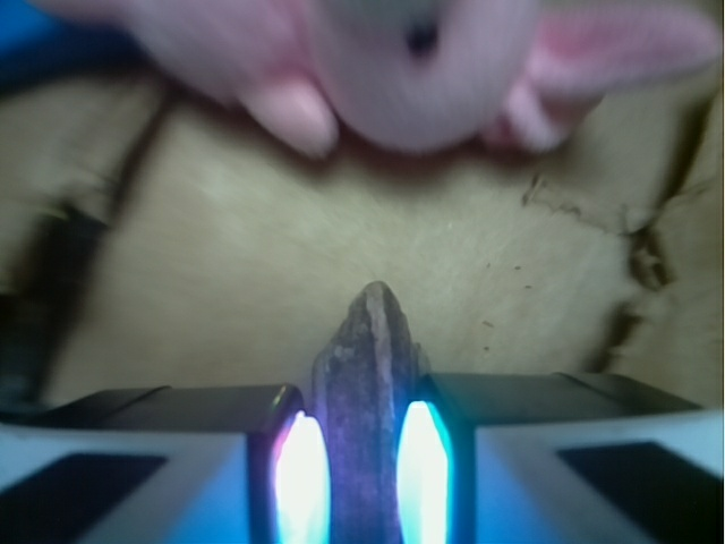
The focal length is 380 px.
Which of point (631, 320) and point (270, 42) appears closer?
point (270, 42)

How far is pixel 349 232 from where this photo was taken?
0.256 feet

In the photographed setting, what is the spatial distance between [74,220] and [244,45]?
0.149ft

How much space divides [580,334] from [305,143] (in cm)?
6.9

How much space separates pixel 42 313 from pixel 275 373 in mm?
48

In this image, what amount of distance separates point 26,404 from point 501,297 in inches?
4.06

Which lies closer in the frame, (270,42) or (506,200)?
(270,42)

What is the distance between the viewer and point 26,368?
0.07m

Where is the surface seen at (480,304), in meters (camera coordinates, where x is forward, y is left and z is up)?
(0.078, -0.029, -0.006)

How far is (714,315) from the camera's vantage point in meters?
0.07

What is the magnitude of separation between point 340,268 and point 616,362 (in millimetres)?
61

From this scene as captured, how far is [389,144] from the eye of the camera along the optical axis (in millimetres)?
64

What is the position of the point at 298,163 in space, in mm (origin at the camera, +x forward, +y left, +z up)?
(77, 10, 24)

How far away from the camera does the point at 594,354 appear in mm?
77

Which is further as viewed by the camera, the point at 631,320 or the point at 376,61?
the point at 631,320

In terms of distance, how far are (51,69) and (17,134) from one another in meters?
0.02

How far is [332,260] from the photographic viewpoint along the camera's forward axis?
0.256ft

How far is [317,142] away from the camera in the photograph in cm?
6.5

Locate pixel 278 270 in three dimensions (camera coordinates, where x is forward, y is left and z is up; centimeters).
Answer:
(7.8, 1.4, 0.2)

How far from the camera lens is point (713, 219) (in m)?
0.07

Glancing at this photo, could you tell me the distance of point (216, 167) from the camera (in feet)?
0.25
